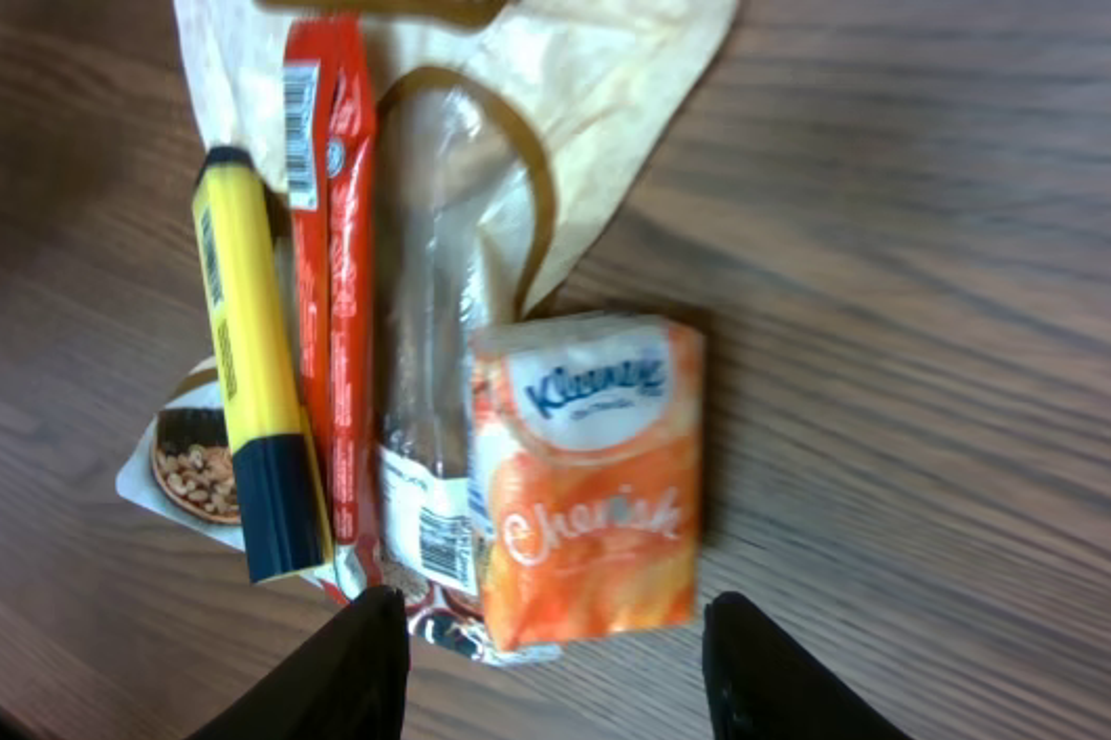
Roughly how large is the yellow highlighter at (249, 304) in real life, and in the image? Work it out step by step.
Real size: about 11.2 cm
Edge pixels: (225, 148), (292, 572)
Size in the image = sqrt((292 - 225)^2 + (572 - 148)^2) = 429 px
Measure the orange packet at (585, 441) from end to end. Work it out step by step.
Real size: about 7.5 cm
Edge pixels: (585, 317), (585, 638)
Size in the image = 638 - 317 = 321 px
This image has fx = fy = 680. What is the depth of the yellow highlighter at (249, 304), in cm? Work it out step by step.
Depth = focal length * real size / size in the image = 680 * 11.2 / 429 = 17.8 cm
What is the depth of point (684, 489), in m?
0.16
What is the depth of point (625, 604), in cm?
16.0
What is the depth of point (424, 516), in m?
0.18
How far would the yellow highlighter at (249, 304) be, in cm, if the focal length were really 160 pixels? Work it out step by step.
Depth = focal length * real size / size in the image = 160 * 11.2 / 429 = 4.2 cm
